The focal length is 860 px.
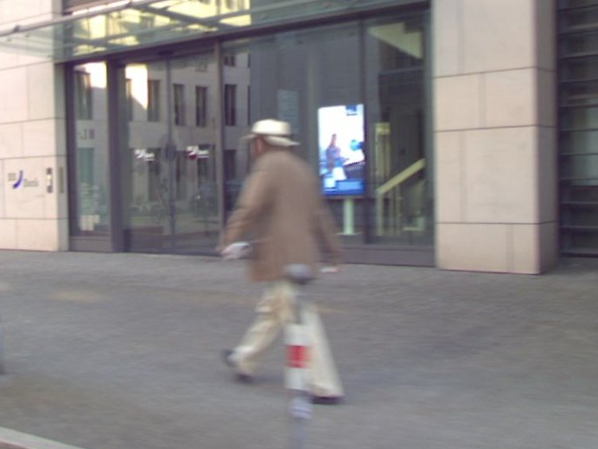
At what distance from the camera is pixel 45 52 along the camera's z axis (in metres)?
14.9

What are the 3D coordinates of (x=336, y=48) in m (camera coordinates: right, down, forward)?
(1.24, -6.30, 32.20)

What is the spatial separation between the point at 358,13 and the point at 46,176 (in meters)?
6.65

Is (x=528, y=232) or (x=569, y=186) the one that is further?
(x=569, y=186)

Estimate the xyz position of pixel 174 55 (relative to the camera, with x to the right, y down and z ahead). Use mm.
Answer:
(-2027, -2662, 13760)

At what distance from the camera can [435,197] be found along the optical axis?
1194 inches

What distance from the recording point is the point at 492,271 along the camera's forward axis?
10891mm

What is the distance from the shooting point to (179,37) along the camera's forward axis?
13611mm

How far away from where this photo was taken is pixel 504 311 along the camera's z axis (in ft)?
28.4

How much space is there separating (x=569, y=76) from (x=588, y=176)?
133 centimetres

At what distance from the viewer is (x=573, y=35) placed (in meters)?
11.2

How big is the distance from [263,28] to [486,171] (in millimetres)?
3773

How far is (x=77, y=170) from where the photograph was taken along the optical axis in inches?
603

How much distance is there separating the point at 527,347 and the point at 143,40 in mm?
8705

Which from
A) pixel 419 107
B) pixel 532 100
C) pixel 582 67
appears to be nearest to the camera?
pixel 532 100

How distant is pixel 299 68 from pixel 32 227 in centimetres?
1961

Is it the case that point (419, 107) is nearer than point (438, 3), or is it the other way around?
point (438, 3)

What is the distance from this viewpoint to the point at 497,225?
10816 millimetres

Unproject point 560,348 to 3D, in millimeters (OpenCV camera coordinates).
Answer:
(1933, 901, 7005)

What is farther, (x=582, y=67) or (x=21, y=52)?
(x=21, y=52)

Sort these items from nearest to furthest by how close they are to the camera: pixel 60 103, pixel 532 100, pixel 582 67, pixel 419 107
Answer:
pixel 532 100, pixel 582 67, pixel 60 103, pixel 419 107

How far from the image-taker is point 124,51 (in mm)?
13871

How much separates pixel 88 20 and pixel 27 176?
4.43 meters
